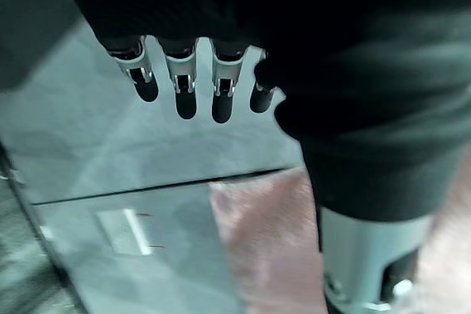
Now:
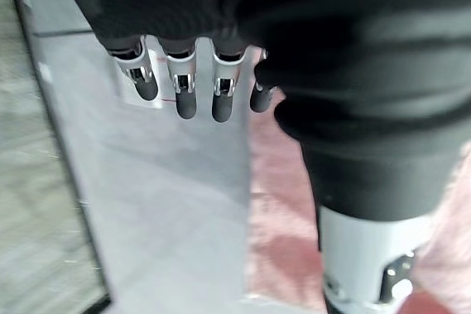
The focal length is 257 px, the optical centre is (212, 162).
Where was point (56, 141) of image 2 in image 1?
[66, 293]
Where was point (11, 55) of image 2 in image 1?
[13, 226]
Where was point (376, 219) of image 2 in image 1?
on the gripper
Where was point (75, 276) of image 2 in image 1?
out of view
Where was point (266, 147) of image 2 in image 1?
[260, 279]
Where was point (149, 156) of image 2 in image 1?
[155, 296]
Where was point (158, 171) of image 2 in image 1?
[168, 310]
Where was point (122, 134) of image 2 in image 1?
[124, 278]
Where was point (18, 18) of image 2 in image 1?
[17, 192]
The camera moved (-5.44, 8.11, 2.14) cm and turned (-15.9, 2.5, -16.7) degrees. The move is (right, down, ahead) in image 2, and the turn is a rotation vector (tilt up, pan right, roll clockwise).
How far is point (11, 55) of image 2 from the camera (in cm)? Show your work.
Match in image 1: (13, 226)
Lens distortion: small
Without the rotation = (13, 226) rotated by (15.9, -2.5, 16.7) degrees = (-6, 92)
Disparity in y = 92 - 55 = 37 px
Pixels from centre = 92 - 162 = -70 px
Depth = (focal length * move down - pixels from centre * move ahead) / disparity = (257 * 8.11 - (-70) * 2.14) / 37 = (2084.27 - (-149.8)) / 37 = 2234.07 / 37 = 60.4 cm
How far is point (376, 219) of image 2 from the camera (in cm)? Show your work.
Match in image 1: it moves with the camera, so can't triangulate
Estimated depth ~ 7.4 cm
